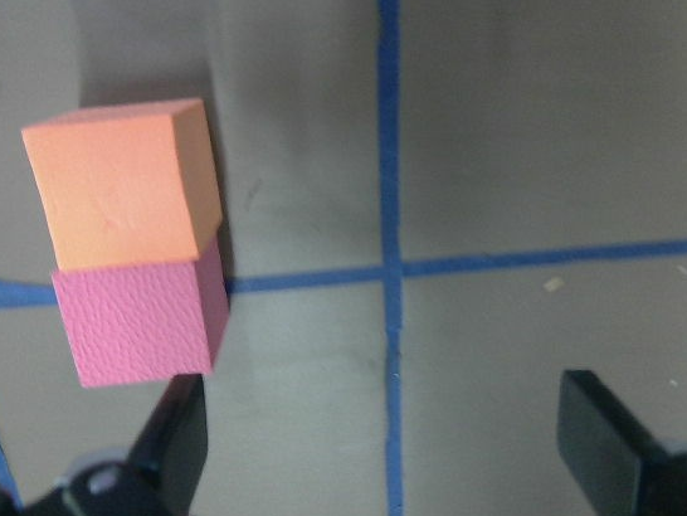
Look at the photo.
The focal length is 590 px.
the orange block above/below tool axis (wrist cam) - 5.1 cm up
the orange block L/R - Left
end effector to the orange block axial - 5.8 cm
